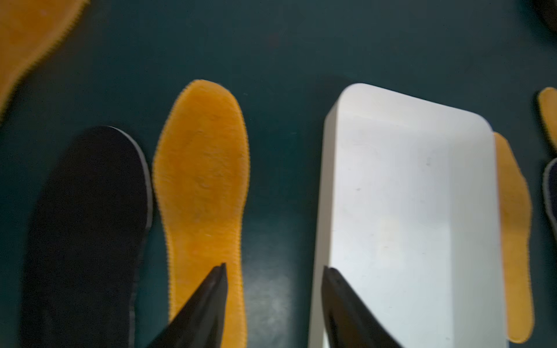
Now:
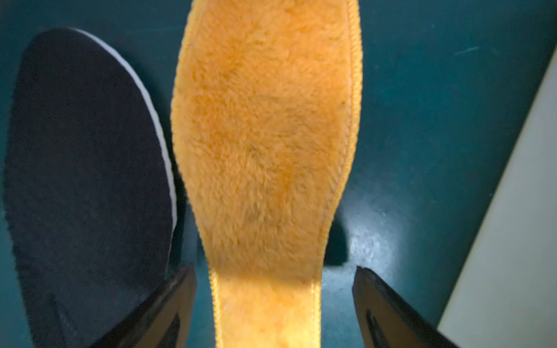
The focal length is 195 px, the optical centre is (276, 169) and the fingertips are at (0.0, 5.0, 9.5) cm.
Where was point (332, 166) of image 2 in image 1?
[238, 184]
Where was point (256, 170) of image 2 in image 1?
[198, 189]
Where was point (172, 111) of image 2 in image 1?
[155, 161]
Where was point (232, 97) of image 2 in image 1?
[187, 154]
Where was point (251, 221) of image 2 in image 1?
[195, 217]
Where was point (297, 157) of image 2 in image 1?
[220, 181]
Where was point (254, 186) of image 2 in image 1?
[198, 197]
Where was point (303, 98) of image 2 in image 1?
[221, 153]
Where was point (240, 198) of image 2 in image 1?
[190, 204]
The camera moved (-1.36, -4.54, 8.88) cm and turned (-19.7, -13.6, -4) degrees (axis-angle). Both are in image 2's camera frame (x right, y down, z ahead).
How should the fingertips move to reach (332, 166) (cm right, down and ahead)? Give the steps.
Same point in image 1: (238, 184)
Lens distortion: small
Without the rotation = (238, 184) rotated by (19.7, 13.6, 4) degrees = (286, 115)
Parallax in y = 115 − 166 = -51 px
Pixels from centre = 115 − 169 = -54 px
Depth = (focal length × move down − pixels from centre × move ahead) / parallax = (195 × (-4.54) − (-54) × 8.88) / (-51) = (-885.3 − (-479.52)) / (-51) = -405.78 / (-51) = 8.0 cm
Right of the camera = (x − centre x) × depth / focal length = (332 − 276) × 8.0 / 195 = 2.3 cm
Down from the camera = (y − centre y) × depth / focal length = (166 − 169) × 8.0 / 195 = -0.1 cm
From the fingertips = (right, down, depth) − fingertips = (2.3, -0.1, 8.0) − (0.0, 5.0, 9.5) = (2.3, -5.1, -1.5) cm
Between the fingers? no
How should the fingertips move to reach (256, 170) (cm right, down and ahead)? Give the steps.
Same point in image 1: (198, 189)
Lens distortion: small
Without the rotation = (198, 189) rotated by (19.7, 13.6, 4) degrees = (248, 118)
Parallax in y = 118 − 170 = -52 px
Pixels from centre = 118 − 169 = -51 px
Depth = (focal length × move down − pixels from centre × move ahead) / parallax = (195 × (-4.54) − (-51) × 8.88) / (-52) = (-885.3 − (-452.88)) / (-52) = -432.42 / (-52) = 8.3 cm
Right of the camera = (x − centre x) × depth / focal length = (256 − 276) × 8.3 / 195 = -0.9 cm
Down from the camera = (y − centre y) × depth / focal length = (170 − 169) × 8.3 / 195 = 0.0 cm
From the fingertips = (right, down, depth) − fingertips = (-0.9, 0.0, 8.3) − (0.0, 5.0, 9.5) = (-0.9, -5.0, -1.2) cm
Between the fingers? no
